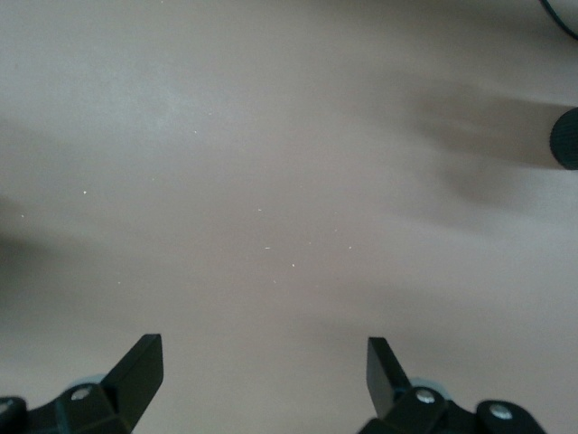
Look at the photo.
Input: From where this photo was taken, how far away is the spot at pixel x=92, y=127? Measure in m. Just the number.
Output: 0.522
Input: Estimate depth: the spot at pixel x=142, y=212. Measure in m. Just the number.
Output: 0.535
Input: What's the camera's distance to the spot at pixel x=65, y=61? Measure in m. Just the number.
Output: 0.512
Input: If you stretched a string from the spot at pixel x=385, y=39 straight to the spot at pixel x=92, y=127, how long would it be? Measure in m. Just the number.
Output: 0.458
Input: What is the direct line distance between the spot at pixel x=142, y=212 and the spot at pixel x=151, y=117? Measure in m. Just the number.
Output: 0.143
Input: Is the gap between the camera and the spot at pixel x=409, y=372 smaller than 0.3 metres? Return a boolean.
Output: false
Input: Camera-to-spot at pixel x=385, y=39 range? Measure in m. Just the number.
Output: 0.516
Input: What is the depth value of the spot at pixel x=22, y=154? Measure in m. Just the number.
Output: 0.524
